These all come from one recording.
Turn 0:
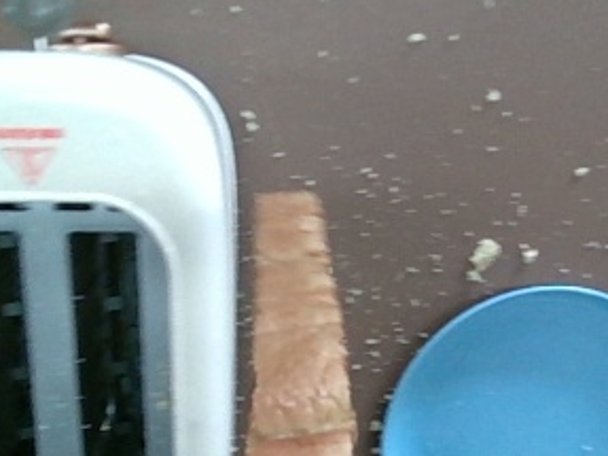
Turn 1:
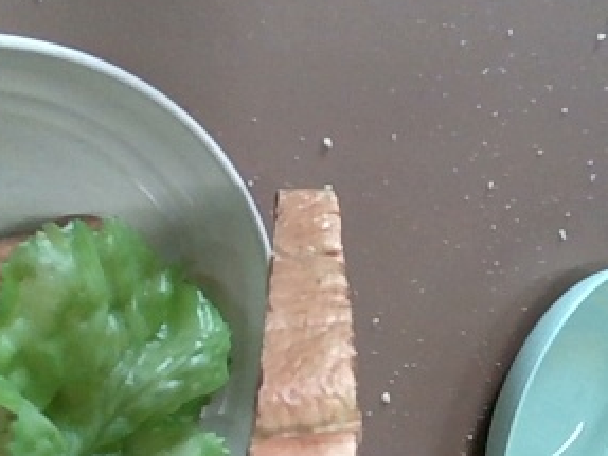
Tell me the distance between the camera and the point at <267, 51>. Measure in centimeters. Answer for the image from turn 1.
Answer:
Approximately 30.5 cm.
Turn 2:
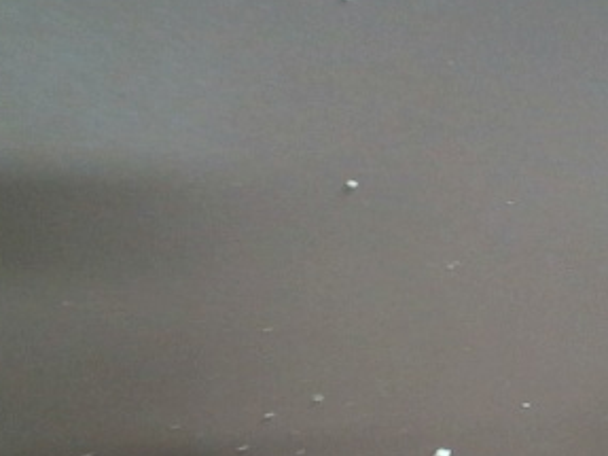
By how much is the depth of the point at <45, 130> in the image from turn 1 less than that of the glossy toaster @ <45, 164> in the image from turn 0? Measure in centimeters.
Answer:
4.4 cm.
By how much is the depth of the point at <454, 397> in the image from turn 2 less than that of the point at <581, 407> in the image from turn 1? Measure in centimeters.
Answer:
23.9 cm.
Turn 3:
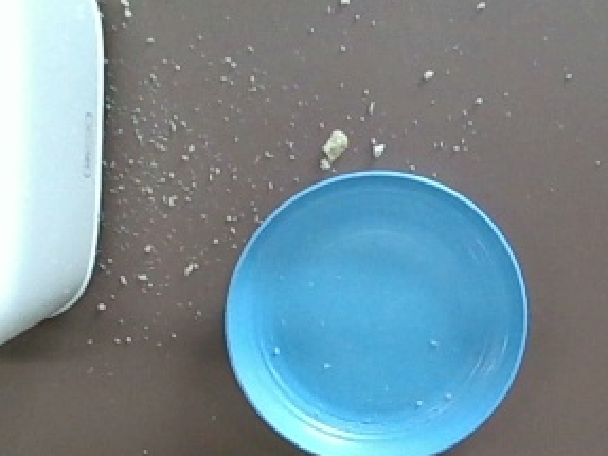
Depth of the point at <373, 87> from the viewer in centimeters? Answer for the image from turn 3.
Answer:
Approximately 54.0 cm.
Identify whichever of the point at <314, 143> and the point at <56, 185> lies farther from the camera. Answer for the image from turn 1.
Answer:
The point at <314, 143>.
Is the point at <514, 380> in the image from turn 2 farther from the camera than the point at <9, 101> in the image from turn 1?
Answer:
Yes.
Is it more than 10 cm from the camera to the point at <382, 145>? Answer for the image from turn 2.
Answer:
Yes.
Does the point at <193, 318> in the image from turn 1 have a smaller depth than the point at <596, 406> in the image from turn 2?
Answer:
Yes.
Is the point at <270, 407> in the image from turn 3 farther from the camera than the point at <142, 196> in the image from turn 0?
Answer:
Yes.
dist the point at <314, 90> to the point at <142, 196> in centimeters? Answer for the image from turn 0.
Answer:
Approximately 18.5 cm.
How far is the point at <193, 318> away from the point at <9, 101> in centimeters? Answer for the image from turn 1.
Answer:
Approximately 8.4 cm.
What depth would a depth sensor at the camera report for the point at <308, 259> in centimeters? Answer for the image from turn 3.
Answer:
Approximately 54.3 cm.
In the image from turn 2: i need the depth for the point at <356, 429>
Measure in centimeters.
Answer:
Approximately 28.4 cm.
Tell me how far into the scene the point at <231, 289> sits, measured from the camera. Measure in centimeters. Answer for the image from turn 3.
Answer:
Approximately 53.0 cm.
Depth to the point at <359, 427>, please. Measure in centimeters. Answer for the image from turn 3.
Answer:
Approximately 55.3 cm.
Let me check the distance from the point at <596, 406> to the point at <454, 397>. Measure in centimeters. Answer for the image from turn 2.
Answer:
Approximately 6.7 cm.
